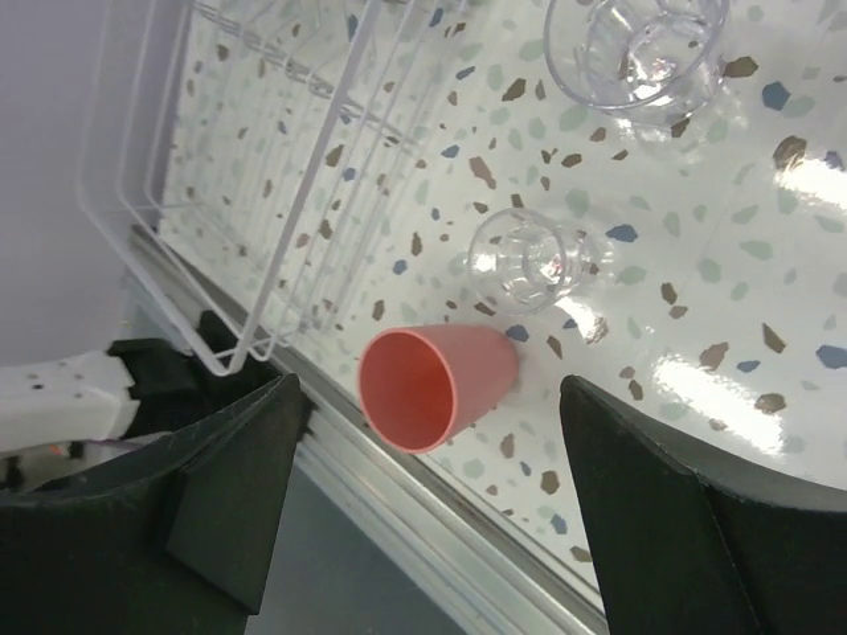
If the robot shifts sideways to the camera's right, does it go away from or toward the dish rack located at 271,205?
away from
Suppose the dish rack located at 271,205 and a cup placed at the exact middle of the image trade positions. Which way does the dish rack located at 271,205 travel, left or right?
right
